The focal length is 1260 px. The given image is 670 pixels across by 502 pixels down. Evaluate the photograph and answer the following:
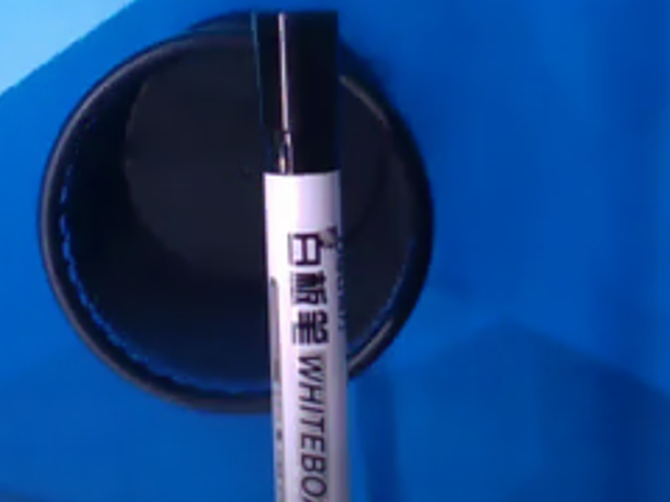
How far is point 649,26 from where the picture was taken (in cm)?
36.4

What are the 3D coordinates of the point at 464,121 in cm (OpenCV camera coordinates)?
(3.8, -3.8, 37.2)

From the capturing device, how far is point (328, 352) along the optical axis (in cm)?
15.7

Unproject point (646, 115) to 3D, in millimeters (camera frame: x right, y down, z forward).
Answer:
(92, -40, 371)

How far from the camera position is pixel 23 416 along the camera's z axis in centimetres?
39.7

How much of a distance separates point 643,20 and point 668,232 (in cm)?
6.5

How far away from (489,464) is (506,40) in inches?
5.26

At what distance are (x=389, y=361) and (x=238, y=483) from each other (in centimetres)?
6.3

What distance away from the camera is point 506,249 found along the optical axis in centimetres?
38.2

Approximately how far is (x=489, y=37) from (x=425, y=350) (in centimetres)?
9.8

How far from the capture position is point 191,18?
36.4 cm

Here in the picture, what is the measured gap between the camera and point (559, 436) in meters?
0.398

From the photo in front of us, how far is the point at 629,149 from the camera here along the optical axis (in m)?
0.374

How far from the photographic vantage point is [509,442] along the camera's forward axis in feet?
1.308

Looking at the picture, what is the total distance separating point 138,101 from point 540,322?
139 millimetres

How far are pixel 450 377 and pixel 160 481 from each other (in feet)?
0.320

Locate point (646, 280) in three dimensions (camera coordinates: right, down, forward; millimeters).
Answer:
(95, 9, 385)

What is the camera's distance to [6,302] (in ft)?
1.271
